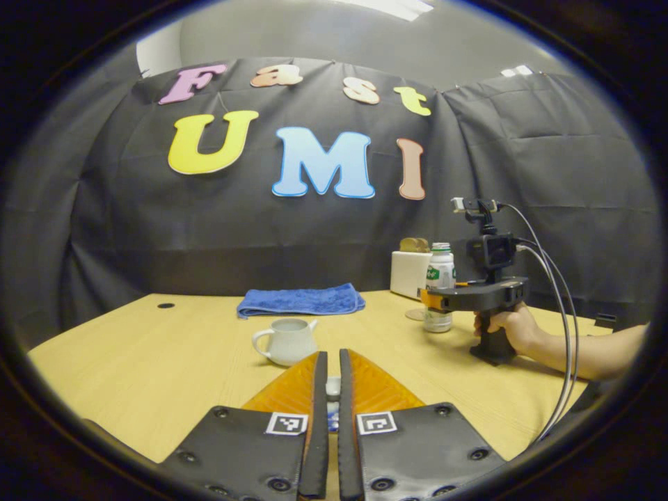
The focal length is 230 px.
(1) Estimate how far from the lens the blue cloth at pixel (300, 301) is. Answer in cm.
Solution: 58.9 cm
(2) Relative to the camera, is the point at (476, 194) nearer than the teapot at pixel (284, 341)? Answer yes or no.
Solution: no
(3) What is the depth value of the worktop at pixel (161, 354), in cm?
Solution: 26.3 cm
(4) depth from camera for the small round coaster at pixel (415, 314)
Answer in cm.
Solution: 53.6 cm
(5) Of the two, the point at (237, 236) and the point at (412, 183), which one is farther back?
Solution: the point at (412, 183)
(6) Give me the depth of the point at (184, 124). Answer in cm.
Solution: 61.4 cm
